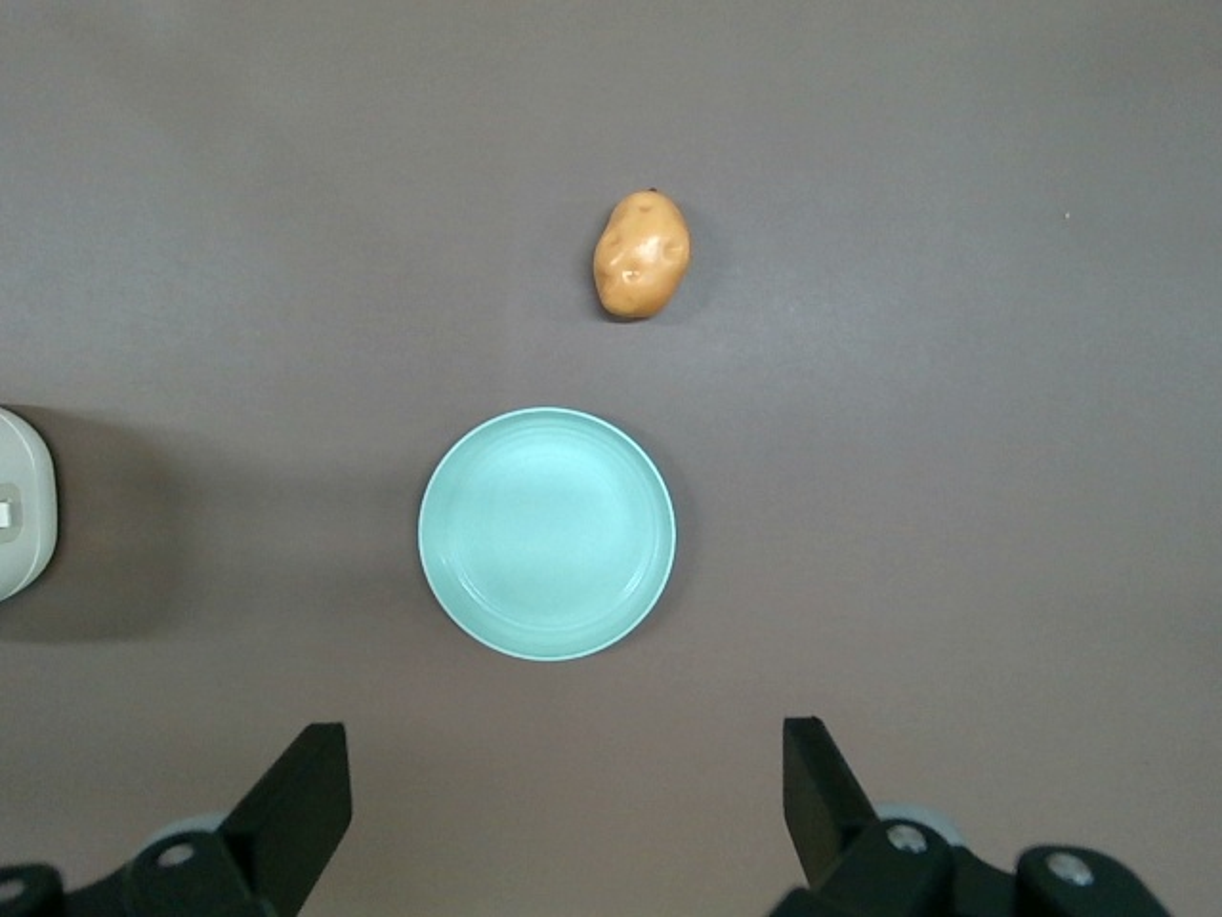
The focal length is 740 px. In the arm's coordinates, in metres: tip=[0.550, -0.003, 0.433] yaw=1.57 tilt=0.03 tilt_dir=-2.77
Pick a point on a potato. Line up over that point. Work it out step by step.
Potato: pixel (642, 253)
Going straight down, the gripper lands at: (617, 476)
Gap right in the picture ≈ 0.023 m
Gap up in the picture ≈ 0.163 m
Picture right, in the arm's axes = (cos(yaw), sin(yaw)) = (cos(1.57), sin(1.57)) = (0.001, 1.000)
Picture up, in the arm's axes = (-sin(yaw), cos(yaw)) = (-1.000, 0.001)
Move = gap right × picture right + gap up × picture up = 0.023 × (0.001, 1.000) + 0.163 × (-1.000, 0.001) = (-0.163, 0.023) m
New position = tip + move = (0.550, -0.003) + (-0.163, 0.023) = (0.387, 0.020) m
Distance to move = √((-0.163)² + 0.023²) = 0.165 m
Already lined up (within 0.02 m)? 0.165 ≥ 0.02, so no
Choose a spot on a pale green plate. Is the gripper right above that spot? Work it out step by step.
Pale green plate: pixel (545, 511)
Going straight down, the gripper lands at: (617, 476)
Gap right in the picture ≈ -0.057 m
Gap up in the picture ≈ -0.026 m
Picture right, in the arm's axes = (cos(yaw), sin(yaw)) = (cos(1.57), sin(1.57)) = (0.001, 1.000)
Picture up, in the arm's axes = (-sin(yaw), cos(yaw)) = (-1.000, 0.001)
Move = gap right × picture right + gap up × picture up = -0.057 × (0.001, 1.000) + (-0.026) × (-1.000, 0.001) = (0.026, -0.057) m
New position = tip + move = (0.550, -0.003) + (0.026, -0.057) = (0.576, -0.060) m
Distance to move = √(0.026² + (-0.057)²) = 0.063 m
Lined up (within 0.02 m)? 0.063 ≥ 0.02, so no
